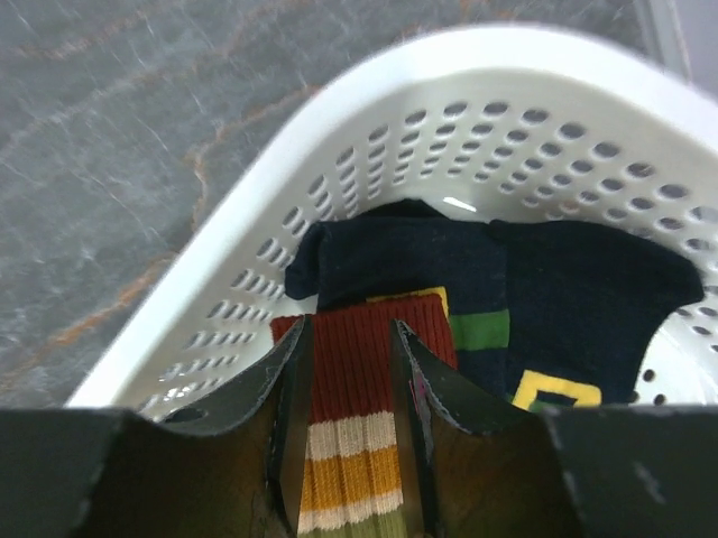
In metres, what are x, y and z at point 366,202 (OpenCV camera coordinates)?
(0.004, -0.027, 0.174)

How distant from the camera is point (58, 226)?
19.6 centimetres

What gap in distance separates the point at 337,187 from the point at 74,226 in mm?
133

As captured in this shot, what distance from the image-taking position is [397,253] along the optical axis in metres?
0.169

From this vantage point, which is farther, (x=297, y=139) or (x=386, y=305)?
(x=386, y=305)

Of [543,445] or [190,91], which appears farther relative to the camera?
[190,91]

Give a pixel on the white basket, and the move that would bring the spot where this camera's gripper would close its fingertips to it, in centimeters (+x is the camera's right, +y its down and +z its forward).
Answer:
(369,146), offset (0.6, -5.8, -1.8)

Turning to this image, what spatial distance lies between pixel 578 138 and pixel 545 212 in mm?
48

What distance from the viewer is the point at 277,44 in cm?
19.7

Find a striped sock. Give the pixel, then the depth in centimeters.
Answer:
(348, 392), 15.6 centimeters

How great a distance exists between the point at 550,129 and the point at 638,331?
10.5cm

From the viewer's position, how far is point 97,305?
0.642 feet

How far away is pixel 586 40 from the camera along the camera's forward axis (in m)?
0.109

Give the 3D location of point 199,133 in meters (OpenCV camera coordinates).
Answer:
(-0.071, -0.061, 0.196)

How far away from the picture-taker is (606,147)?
130mm

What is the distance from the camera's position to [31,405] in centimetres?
19.5

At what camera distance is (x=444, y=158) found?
162 mm

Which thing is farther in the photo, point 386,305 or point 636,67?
point 386,305

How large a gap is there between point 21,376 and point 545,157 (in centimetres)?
23.6
